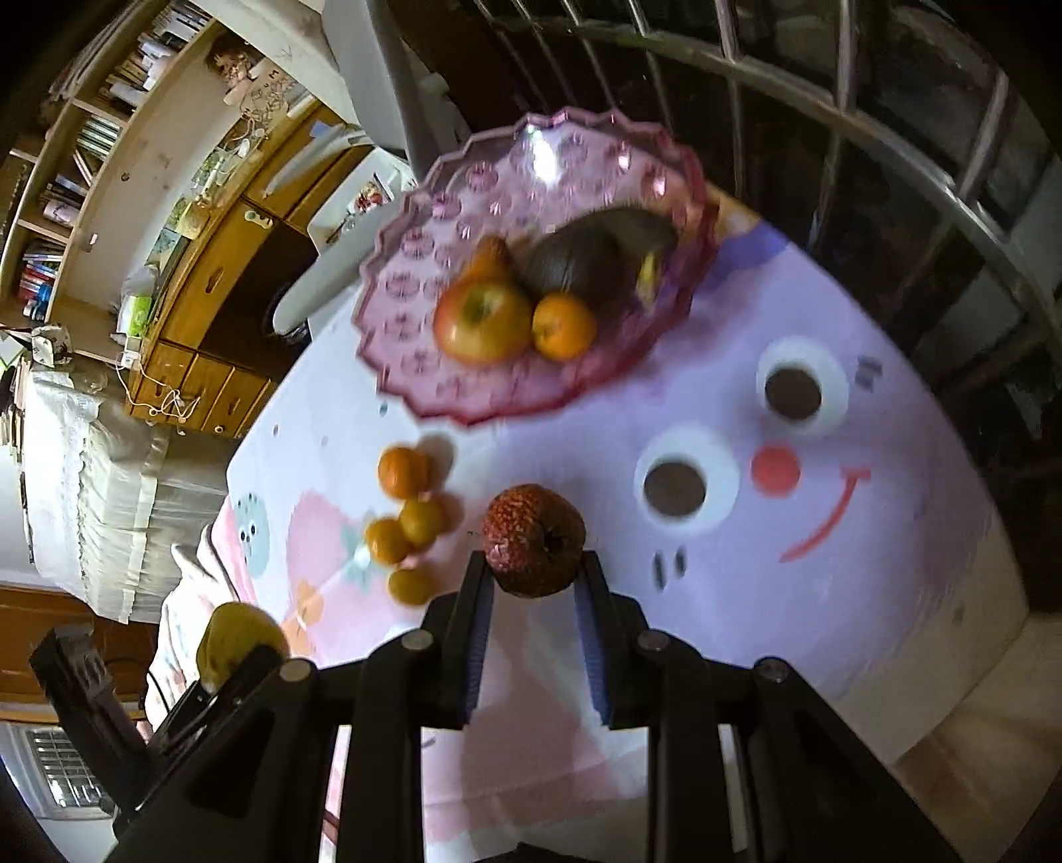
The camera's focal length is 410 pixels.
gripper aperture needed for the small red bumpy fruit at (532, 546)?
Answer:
about 2.9cm
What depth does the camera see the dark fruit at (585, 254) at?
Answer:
about 24.0cm
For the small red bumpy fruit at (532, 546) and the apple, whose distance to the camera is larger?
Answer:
the apple
